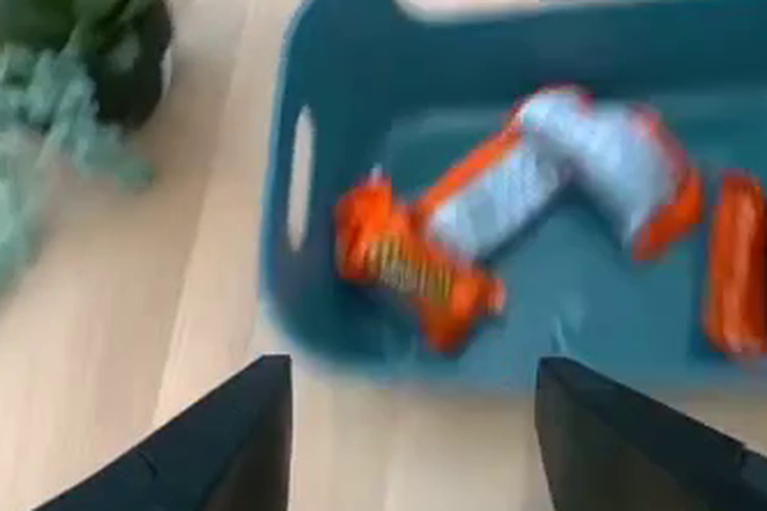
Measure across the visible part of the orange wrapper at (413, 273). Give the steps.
Actual size: about 6.2 cm
Edges: (339, 205), (471, 326)
Size in the image = sqrt((471 - 339)^2 + (326 - 205)^2) = 179 px
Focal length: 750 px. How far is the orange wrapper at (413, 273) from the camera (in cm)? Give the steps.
Depth = focal length * actual size / size in the image = 750 * 6.2 / 179 = 26.0 cm
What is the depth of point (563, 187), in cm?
28.0
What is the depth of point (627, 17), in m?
0.26
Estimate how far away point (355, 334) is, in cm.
26.1
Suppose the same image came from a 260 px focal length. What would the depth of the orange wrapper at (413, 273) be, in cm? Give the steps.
Depth = focal length * actual size / size in the image = 260 * 6.2 / 179 = 9.0 cm
